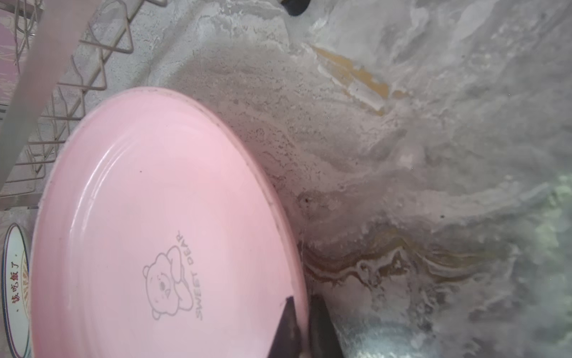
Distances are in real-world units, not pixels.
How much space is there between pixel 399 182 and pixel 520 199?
0.130 feet

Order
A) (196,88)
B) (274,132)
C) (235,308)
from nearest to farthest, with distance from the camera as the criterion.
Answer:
(235,308) < (274,132) < (196,88)

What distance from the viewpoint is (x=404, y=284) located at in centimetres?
10.0

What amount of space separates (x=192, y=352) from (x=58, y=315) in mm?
107

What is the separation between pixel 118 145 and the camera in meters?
0.156

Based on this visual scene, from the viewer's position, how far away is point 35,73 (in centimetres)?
11.5

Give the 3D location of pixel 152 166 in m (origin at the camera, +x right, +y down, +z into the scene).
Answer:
(-0.077, -0.007, 0.146)

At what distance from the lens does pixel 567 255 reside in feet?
0.234

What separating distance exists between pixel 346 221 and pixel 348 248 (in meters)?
0.012

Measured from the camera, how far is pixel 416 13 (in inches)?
3.77

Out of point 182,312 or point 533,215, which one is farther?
point 182,312

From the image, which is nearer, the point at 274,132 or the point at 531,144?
the point at 531,144

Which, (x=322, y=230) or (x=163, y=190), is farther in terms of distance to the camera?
(x=163, y=190)

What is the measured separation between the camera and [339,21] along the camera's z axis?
11.6 centimetres

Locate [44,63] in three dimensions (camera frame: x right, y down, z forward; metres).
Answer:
(-0.105, -0.047, 0.112)

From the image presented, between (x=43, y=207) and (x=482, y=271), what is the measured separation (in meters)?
0.242

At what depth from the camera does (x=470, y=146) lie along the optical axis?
0.086 m

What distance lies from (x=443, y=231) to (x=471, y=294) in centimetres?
2.3

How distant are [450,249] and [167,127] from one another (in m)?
0.144

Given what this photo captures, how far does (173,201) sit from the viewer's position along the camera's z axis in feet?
0.459

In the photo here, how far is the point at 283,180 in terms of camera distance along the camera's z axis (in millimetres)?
137

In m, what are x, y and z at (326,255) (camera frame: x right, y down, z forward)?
(0.021, 0.036, 0.122)

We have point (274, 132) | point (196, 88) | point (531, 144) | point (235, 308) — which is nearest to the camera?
point (531, 144)
